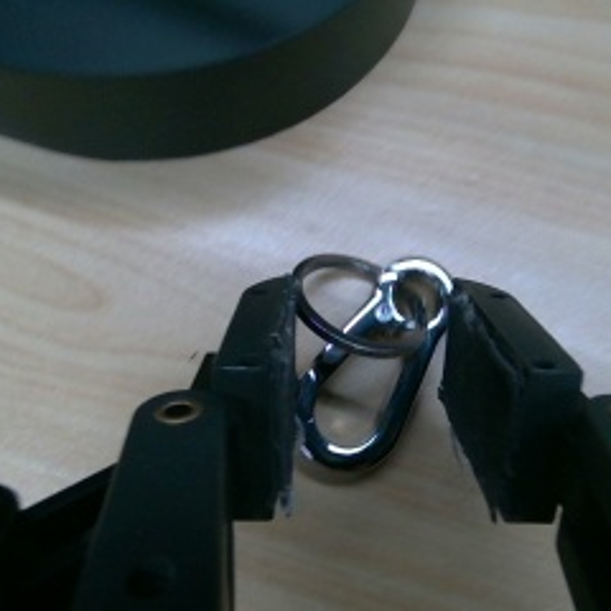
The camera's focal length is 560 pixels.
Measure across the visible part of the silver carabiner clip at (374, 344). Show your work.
Actual size ~ 4.2 cm
Endpoints: (374, 266), (374, 464)
Apparent size = 464 - 266 = 198 px
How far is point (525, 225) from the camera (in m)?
0.131
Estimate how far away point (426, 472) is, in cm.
11.2
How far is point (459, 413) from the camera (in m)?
0.092
